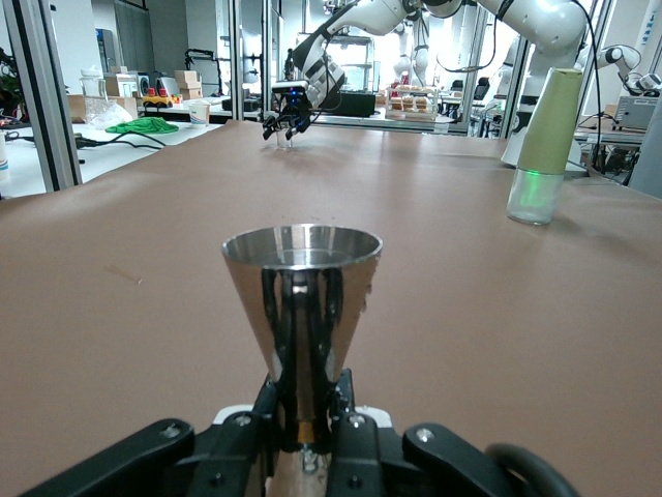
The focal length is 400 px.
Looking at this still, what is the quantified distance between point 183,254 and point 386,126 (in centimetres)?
204.1

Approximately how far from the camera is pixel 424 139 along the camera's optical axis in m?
1.566

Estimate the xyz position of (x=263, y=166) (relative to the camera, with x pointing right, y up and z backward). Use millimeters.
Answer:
(-169, 206, -952)

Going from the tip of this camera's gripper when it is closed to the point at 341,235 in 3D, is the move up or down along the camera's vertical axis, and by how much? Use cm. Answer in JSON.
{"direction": "up", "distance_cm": 6.8}

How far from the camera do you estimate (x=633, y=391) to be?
295 mm

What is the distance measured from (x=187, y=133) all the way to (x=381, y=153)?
2.413ft

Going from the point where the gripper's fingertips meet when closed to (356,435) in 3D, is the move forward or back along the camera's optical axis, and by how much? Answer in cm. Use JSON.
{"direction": "back", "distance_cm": 5.4}

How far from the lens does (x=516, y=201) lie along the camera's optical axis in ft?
2.190

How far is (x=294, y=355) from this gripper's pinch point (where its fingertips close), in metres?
0.065

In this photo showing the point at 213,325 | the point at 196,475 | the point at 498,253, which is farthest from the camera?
the point at 498,253

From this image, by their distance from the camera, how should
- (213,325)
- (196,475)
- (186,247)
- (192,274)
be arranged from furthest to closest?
(186,247), (192,274), (213,325), (196,475)

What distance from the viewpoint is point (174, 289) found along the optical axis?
1.295ft

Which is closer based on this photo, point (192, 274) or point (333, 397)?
point (333, 397)

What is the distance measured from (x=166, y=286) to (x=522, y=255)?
440 millimetres

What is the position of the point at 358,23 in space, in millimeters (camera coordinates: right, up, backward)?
(68, 645, -1120)

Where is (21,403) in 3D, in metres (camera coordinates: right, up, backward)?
(-0.199, -0.095, -0.253)

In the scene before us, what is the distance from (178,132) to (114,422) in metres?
1.387

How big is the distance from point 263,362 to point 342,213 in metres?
0.380

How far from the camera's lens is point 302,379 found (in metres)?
0.114

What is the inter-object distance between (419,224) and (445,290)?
0.694 feet

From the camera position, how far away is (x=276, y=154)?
42.97 inches

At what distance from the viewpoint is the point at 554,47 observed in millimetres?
926

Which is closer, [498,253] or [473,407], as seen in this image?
[473,407]

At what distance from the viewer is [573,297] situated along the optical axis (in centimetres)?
42.7

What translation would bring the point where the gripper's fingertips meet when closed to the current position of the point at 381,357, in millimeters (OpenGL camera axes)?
(47, -20, -152)

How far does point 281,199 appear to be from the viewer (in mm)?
703

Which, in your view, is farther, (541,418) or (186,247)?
(186,247)
